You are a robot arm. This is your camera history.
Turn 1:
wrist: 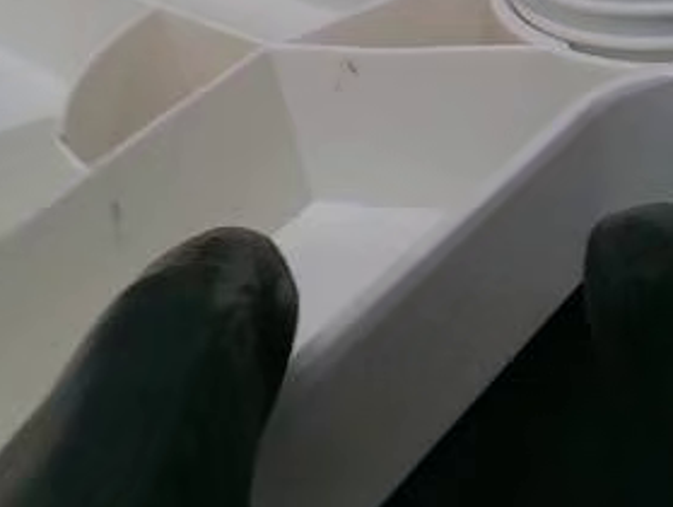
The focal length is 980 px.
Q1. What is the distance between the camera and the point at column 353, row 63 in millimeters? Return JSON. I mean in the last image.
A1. {"result_mm": 155}

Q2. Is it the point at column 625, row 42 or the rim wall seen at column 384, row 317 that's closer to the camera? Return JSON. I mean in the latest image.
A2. {"result": "rim wall seen at column 384, row 317"}

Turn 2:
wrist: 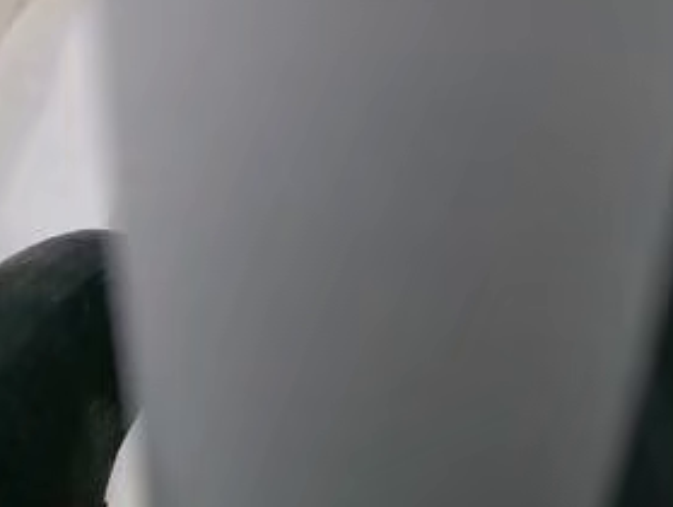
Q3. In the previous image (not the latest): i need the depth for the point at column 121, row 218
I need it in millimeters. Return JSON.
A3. {"result_mm": 141}

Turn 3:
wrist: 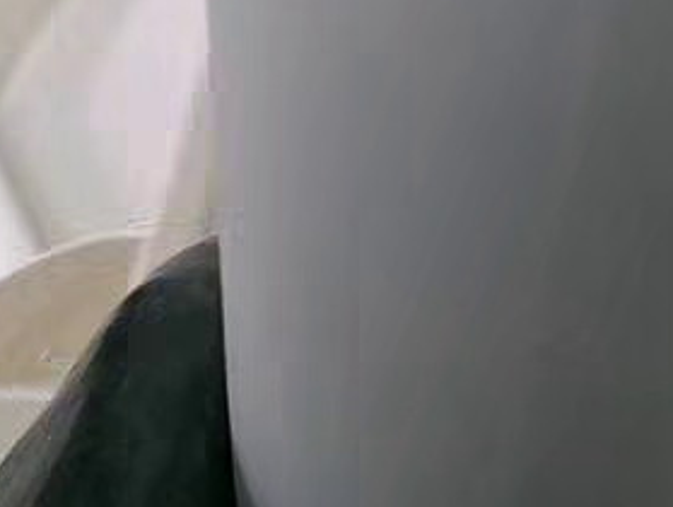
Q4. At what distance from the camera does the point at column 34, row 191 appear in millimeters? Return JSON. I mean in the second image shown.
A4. {"result_mm": 277}

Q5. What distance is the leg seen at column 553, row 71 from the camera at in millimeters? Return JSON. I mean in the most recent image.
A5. {"result_mm": 50}

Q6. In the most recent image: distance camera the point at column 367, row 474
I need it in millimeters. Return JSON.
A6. {"result_mm": 56}

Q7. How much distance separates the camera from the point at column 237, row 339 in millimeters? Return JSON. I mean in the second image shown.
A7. {"result_mm": 65}

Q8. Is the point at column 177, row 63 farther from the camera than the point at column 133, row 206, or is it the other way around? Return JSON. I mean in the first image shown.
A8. {"result": "point at column 177, row 63"}

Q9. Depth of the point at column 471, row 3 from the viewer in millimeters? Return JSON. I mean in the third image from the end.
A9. {"result_mm": 166}

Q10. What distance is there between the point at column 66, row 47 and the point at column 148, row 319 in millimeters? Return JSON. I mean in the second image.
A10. {"result_mm": 308}

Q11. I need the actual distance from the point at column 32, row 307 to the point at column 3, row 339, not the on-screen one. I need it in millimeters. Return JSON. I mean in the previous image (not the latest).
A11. {"result_mm": 4}

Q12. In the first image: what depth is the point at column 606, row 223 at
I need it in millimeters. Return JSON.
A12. {"result_mm": 98}

